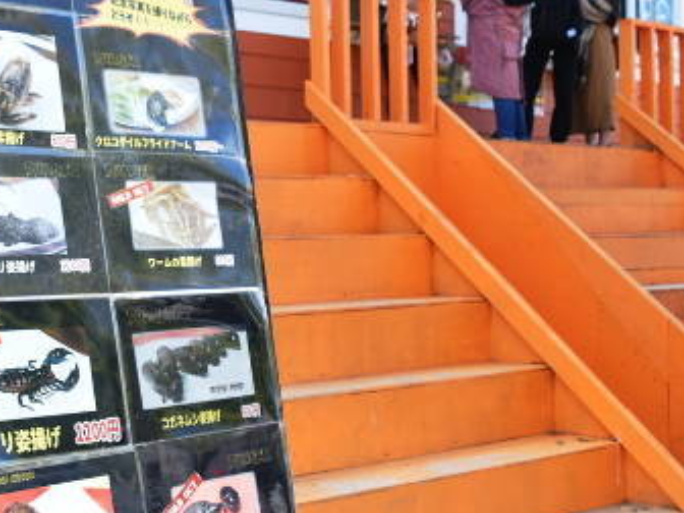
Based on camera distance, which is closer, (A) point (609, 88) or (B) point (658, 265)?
(B) point (658, 265)

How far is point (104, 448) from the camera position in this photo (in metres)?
2.79

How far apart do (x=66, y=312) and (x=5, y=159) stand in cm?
40

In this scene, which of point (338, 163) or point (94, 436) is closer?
point (94, 436)

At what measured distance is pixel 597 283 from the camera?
237 inches

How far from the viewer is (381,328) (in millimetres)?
5599

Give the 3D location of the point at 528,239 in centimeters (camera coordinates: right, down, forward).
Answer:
(98, -9, 639)

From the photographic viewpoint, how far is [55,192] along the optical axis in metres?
2.86

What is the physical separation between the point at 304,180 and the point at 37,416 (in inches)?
146

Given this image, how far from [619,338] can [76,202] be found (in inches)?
145

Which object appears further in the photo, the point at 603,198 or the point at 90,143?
the point at 603,198

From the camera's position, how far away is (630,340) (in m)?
5.89

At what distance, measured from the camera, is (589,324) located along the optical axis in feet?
19.9

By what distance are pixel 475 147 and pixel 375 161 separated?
24.9 inches

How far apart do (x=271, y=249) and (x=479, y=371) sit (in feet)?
3.73

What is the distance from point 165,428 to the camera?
9.61 ft

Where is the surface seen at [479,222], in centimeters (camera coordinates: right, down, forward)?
(76, -19, 677)

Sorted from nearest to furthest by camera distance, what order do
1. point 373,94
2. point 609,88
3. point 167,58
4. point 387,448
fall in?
point 167,58 < point 387,448 < point 373,94 < point 609,88

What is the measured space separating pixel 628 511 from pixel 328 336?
1.51 m

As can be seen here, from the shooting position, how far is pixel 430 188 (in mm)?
7202

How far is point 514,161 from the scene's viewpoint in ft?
24.6

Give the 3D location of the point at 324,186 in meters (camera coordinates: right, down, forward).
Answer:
(-0.10, -0.38, 6.37)

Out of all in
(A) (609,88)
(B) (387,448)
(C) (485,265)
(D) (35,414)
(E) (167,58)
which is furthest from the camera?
(A) (609,88)
